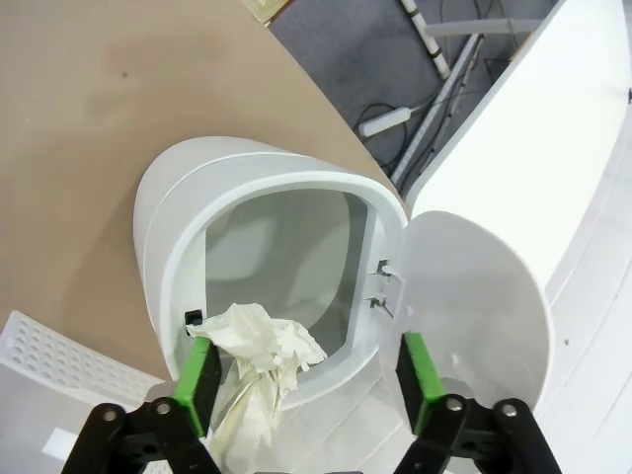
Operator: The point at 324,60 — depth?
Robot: 1.170 m
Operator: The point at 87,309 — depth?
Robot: 0.238 m
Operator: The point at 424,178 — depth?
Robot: 0.407 m
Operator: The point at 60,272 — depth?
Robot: 0.217 m
